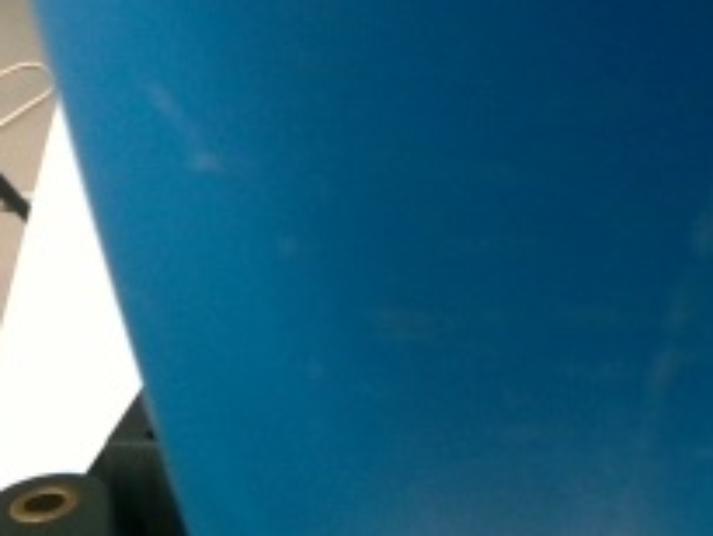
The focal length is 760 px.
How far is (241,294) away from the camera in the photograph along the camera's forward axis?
0.138 ft

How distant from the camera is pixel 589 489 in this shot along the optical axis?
4.7cm

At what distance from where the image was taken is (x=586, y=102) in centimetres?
3.3

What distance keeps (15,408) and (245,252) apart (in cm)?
28.5

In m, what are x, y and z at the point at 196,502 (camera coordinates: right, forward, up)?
(-0.013, 0.060, -0.019)

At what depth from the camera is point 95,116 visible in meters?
0.041

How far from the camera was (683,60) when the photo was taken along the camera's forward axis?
0.032 metres

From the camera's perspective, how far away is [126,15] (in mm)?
35

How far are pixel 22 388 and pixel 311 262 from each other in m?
0.291

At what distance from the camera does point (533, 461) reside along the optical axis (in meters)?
0.046

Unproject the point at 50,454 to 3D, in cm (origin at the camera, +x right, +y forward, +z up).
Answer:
(-11.2, 27.4, -6.8)

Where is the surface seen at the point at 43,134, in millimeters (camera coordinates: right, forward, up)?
(-645, 1590, 274)

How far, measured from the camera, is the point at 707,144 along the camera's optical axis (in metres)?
0.034

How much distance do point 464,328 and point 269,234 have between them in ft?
0.037

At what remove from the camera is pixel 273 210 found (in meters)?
0.038
